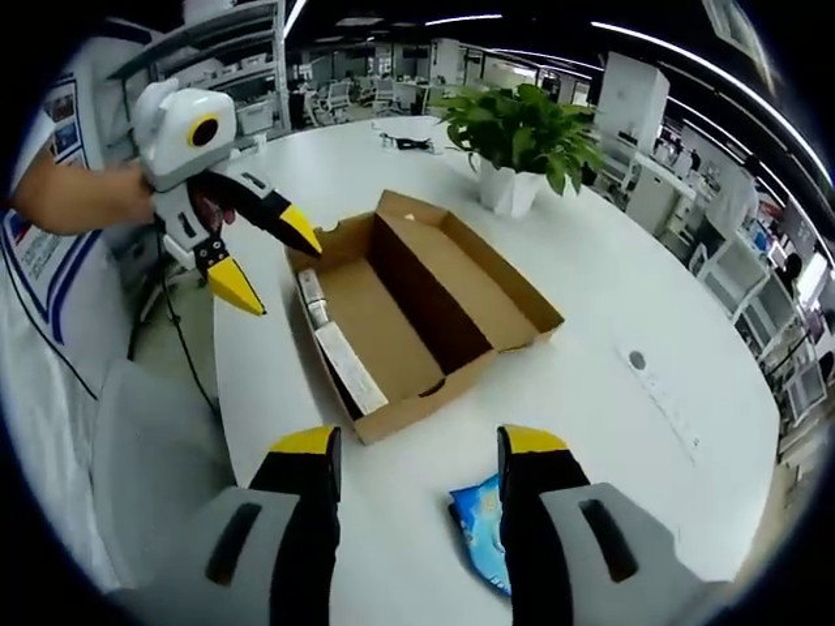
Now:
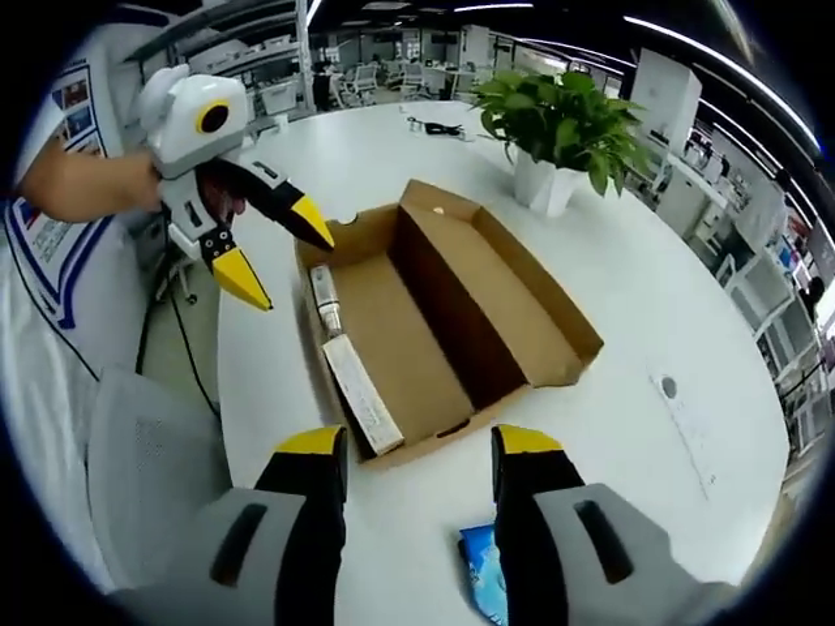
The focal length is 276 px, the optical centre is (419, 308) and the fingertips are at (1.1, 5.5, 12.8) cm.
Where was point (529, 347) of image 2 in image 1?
[493, 322]
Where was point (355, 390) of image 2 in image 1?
[345, 367]
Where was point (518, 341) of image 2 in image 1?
[483, 317]
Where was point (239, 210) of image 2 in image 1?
[229, 220]
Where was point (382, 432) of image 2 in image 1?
[370, 399]
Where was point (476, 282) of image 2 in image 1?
[447, 276]
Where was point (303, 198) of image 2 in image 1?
[290, 207]
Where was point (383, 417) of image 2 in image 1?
[371, 387]
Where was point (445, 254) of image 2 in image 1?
[419, 254]
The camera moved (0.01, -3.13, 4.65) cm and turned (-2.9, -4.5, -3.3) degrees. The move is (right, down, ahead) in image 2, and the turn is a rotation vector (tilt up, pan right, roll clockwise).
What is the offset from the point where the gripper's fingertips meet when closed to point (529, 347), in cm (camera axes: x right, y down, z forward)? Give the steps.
Same point in image 1: (493, 322)
Lens distortion: small
With the camera's turn undone = (493, 322) rotated by (2.9, 4.5, 3.3) degrees = (516, 313)
Parallax in y = 313 - 347 = -34 px
Pixels from centre = 313 - 308 = 5 px
Depth = (focal length × move down - pixels from centre × move ahead) / parallax = (276 × (-3.13) - 5 × 4.65) / (-34) = (-863.88 - 23.25) / (-34) = -887.13 / (-34) = 26.1 cm
Right of the camera ≈ 11.1 cm
Down from the camera ≈ 4.0 cm
From the fingertips = (right, down, depth) - fingertips = (11.1, 4.0, 26.1) - (1.1, 5.5, 12.8) = (10.0, -1.5, 13.3) cm
Would closing now pinch that exact spot? no
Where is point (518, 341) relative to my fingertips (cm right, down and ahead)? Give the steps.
Same point in image 1: (483, 317)
Lens distortion: small
With the camera's turn undone = (483, 317) rotated by (2.9, 4.5, 3.3) degrees = (506, 307)
Parallax in y = 307 - 341 = -34 px
Pixels from centre = 307 - 308 = -1 px
Depth = (focal length × move down - pixels from centre × move ahead) / parallax = (276 × (-3.13) - (-1) × 4.65) / (-34) = (-863.88 - (-4.65)) / (-34) = -859.23 / (-34) = 25.3 cm
Right of the camera ≈ 9.6 cm
Down from the camera ≈ 3.2 cm
From the fingertips = (right, down, depth) - fingertips = (9.6, 3.2, 25.3) - (1.1, 5.5, 12.8) = (8.5, -2.3, 12.5) cm
Would closing now pinch that exact spot? no
